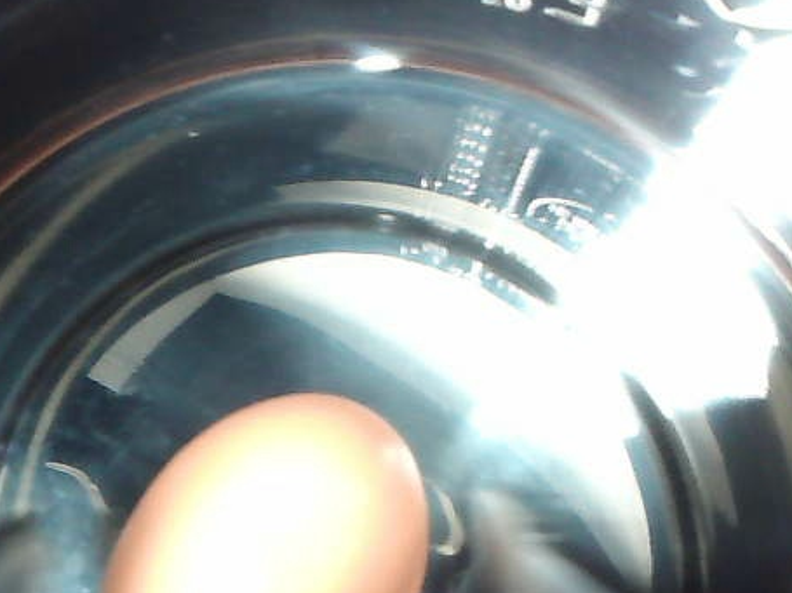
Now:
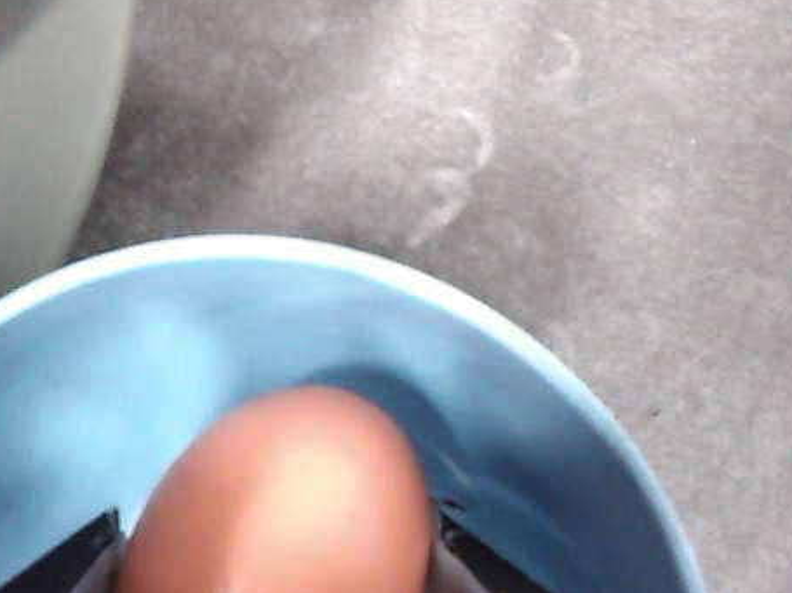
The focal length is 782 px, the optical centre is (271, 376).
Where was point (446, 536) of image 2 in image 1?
on the gripper
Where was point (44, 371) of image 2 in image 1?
out of view
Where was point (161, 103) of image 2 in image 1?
out of view
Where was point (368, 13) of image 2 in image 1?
out of view
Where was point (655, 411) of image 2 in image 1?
out of view
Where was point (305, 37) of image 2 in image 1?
out of view
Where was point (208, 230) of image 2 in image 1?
out of view
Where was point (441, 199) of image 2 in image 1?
out of view
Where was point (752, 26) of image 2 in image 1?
out of view
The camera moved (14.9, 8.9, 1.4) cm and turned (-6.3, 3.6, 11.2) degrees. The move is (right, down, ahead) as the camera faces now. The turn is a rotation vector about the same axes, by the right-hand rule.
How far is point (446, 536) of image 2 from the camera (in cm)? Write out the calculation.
In image 1: it moves with the camera, so can't triangulate
Estimated depth ≈ 11.9 cm
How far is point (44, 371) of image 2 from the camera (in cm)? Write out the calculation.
In image 1: out of view, so can't triangulate
Estimated depth ≈ 11.2 cm
